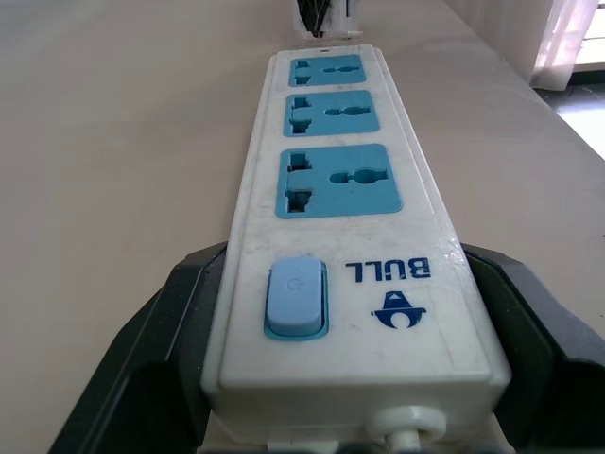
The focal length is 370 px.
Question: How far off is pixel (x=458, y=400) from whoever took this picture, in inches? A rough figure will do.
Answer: 3 inches.

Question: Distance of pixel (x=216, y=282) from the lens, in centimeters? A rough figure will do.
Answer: 8 centimeters.

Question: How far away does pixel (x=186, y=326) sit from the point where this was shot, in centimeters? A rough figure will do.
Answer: 6 centimeters.

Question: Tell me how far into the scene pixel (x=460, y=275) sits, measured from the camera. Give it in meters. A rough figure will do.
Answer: 0.08 meters.

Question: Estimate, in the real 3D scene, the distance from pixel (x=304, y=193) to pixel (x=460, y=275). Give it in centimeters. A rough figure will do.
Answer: 5 centimeters.

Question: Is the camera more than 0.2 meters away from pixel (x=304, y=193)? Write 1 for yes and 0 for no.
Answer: 0

